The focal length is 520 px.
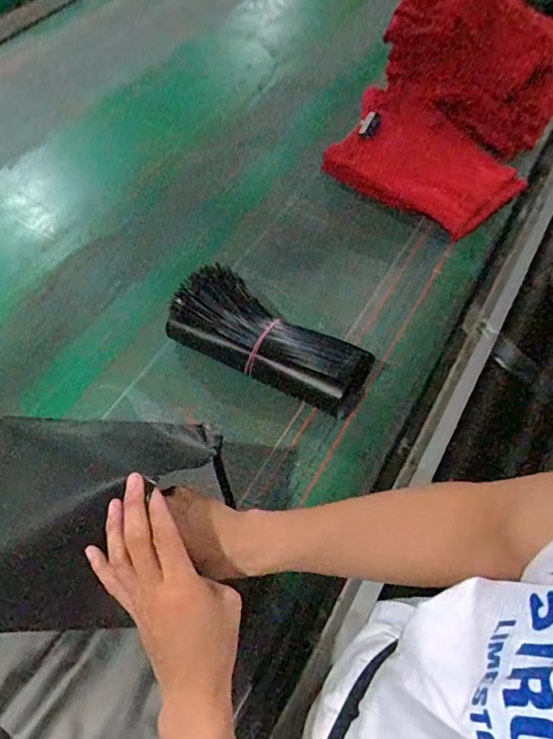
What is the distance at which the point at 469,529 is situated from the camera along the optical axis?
0.42m

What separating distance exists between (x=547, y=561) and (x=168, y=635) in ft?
0.86

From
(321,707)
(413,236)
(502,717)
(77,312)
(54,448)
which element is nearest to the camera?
(502,717)

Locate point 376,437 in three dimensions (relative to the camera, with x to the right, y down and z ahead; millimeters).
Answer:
(129, 89, 693)

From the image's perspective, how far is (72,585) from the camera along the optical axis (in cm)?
46.5

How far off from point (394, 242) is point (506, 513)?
1.694 ft

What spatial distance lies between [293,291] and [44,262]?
430 millimetres

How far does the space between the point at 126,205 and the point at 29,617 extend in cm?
67.6

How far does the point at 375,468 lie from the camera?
685 mm

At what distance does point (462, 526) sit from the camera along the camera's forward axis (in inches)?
16.53

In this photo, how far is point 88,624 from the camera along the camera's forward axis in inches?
17.72

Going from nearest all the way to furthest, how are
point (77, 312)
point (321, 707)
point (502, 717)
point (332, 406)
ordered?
1. point (502, 717)
2. point (321, 707)
3. point (332, 406)
4. point (77, 312)

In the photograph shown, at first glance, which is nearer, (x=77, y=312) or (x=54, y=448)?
(x=54, y=448)

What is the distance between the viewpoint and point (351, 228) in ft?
2.67

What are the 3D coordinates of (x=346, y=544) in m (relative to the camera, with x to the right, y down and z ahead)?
(0.058, 0.147, 0.441)

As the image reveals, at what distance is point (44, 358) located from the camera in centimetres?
94.1

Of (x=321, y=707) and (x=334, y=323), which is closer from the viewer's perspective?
(x=321, y=707)

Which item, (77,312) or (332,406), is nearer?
(332,406)

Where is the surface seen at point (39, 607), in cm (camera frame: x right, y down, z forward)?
(-21.8, 21.9, 46.3)

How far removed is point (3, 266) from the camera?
931mm

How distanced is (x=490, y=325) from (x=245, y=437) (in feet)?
1.35

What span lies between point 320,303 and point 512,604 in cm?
58.6

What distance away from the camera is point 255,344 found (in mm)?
687
